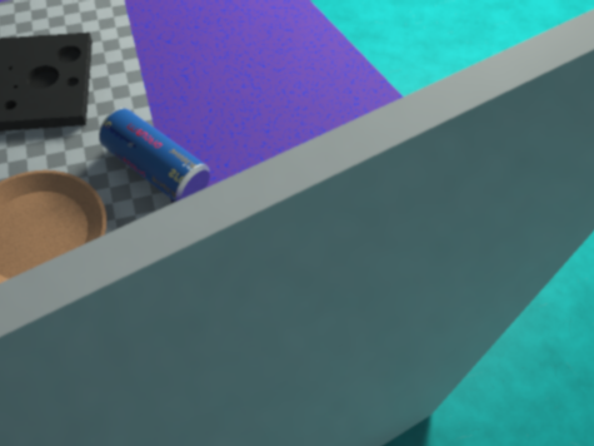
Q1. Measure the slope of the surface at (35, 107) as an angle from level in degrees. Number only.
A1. 0

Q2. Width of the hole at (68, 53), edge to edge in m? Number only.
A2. 0.033

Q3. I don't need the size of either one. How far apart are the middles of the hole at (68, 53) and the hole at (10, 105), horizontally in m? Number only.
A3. 0.107

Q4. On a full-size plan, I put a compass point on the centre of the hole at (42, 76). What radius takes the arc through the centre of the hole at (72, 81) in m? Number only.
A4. 0.040

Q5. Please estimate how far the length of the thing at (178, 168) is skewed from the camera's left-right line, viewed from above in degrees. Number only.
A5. 39

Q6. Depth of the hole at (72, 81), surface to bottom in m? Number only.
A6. 0.006

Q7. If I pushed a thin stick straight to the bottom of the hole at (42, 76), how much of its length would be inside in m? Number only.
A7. 0.011

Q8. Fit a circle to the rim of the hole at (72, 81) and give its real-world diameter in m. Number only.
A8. 0.016

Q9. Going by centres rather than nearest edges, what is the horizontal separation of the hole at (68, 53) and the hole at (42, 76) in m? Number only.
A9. 0.049

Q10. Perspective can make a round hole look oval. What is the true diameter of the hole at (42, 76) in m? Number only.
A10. 0.041

